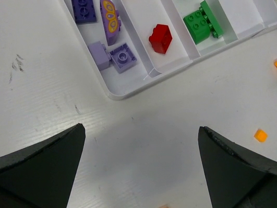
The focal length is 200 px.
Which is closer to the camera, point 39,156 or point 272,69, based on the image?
point 39,156

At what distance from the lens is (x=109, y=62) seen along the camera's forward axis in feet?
1.056

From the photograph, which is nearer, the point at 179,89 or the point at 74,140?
the point at 74,140

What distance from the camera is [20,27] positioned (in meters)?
0.311

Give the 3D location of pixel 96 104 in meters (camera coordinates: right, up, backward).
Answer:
(-0.064, -0.001, -0.316)

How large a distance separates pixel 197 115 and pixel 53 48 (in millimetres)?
253

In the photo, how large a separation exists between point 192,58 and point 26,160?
305 mm

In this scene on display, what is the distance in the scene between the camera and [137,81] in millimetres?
329

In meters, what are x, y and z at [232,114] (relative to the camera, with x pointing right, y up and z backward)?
(0.167, -0.018, -0.353)

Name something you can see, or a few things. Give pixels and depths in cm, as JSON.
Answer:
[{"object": "small red brick", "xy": [160, 37], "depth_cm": 30.7}]

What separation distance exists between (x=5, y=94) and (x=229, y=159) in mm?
311

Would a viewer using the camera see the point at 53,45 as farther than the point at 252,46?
No

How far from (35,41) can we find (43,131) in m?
0.133

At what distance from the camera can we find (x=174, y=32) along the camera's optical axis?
349 millimetres

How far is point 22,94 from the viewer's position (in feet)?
0.984

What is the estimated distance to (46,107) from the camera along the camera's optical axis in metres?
0.303

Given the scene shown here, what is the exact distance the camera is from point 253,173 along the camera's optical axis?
2.76 inches

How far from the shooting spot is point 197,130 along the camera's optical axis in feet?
1.109
